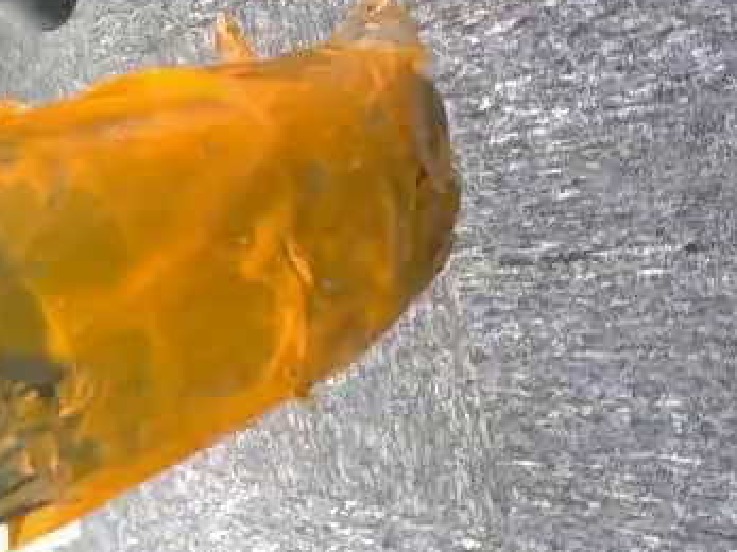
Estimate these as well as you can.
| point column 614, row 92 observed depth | 0.582 meters |
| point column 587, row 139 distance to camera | 0.603 meters |
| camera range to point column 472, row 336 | 0.709 meters |
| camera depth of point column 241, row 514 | 0.988 meters |
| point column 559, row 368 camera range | 0.666 meters |
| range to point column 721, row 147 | 0.550 meters |
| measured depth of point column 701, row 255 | 0.576 meters |
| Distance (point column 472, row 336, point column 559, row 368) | 0.070 meters |
